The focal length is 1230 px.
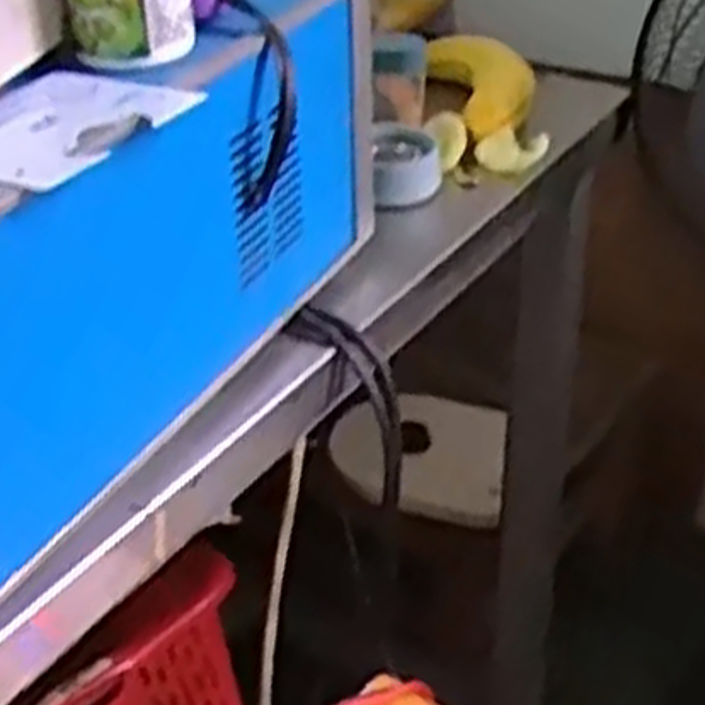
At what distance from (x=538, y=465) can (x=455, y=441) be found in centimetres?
21.4

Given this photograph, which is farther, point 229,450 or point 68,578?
point 229,450

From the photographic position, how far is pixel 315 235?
0.610 m

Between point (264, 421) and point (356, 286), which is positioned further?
point (356, 286)

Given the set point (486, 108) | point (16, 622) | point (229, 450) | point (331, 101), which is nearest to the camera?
point (16, 622)

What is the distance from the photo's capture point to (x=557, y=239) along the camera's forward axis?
0.910m

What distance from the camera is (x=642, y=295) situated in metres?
1.352

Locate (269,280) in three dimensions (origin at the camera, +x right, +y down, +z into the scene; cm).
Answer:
(-3.8, -3.4, 56.9)

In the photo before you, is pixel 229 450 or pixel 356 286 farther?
pixel 356 286

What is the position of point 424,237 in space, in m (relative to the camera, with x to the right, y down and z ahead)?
(0.043, -0.068, 0.727)

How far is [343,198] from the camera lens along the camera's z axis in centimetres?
63.3

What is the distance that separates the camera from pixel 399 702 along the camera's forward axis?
557 millimetres

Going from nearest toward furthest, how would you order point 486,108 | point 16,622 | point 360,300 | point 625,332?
point 16,622 < point 360,300 < point 486,108 < point 625,332

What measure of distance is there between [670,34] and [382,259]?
28.1 centimetres

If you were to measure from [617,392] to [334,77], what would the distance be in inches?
33.30

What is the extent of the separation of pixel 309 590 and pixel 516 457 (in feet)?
0.688

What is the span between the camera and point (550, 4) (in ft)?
4.831

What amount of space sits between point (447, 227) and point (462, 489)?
0.467 m

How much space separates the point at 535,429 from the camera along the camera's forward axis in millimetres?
1031

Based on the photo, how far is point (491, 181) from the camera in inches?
30.46

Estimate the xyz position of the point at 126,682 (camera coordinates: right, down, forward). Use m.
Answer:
(-0.179, 0.260, 0.983)

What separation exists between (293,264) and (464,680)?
721 millimetres

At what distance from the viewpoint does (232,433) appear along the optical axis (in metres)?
0.533
